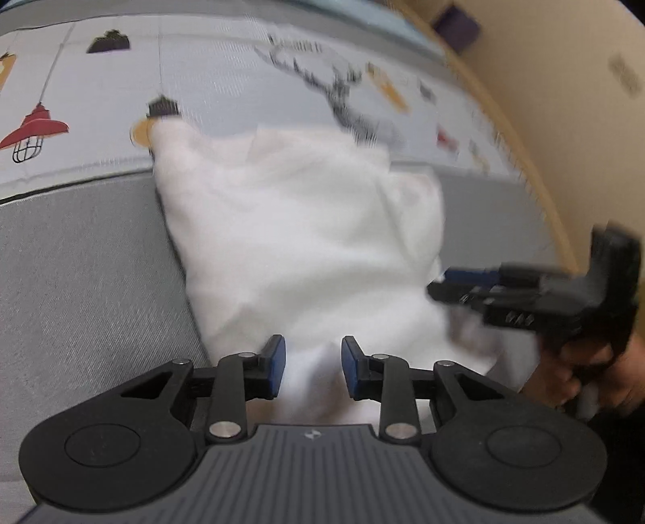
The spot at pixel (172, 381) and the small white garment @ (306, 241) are 12.1 centimetres apart.
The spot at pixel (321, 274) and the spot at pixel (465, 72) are 104.3 centimetres apart.
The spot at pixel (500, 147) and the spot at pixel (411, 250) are 69.9 centimetres apart.
